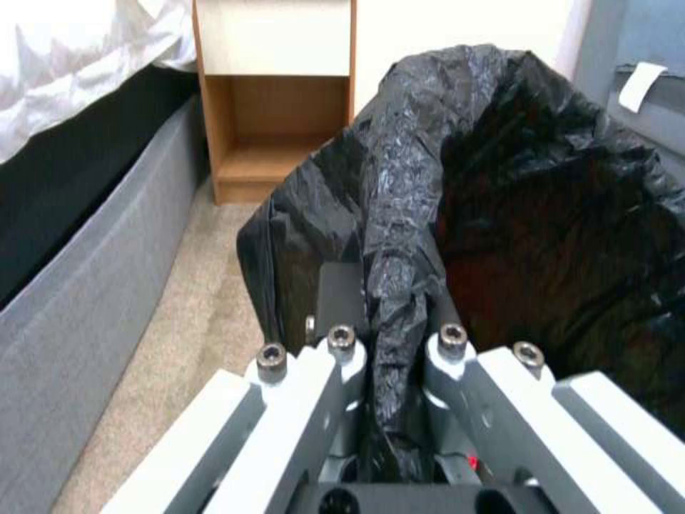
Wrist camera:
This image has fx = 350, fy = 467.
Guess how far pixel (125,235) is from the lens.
Somewhere near 603 millimeters.
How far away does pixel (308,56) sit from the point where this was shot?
I'd estimate 869 millimeters.
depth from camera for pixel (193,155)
About 1013 millimeters from the camera.
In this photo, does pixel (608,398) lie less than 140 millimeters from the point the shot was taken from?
yep
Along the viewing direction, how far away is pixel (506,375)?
73 millimeters.
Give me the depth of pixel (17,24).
About 366 millimeters.
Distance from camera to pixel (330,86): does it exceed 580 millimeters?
yep
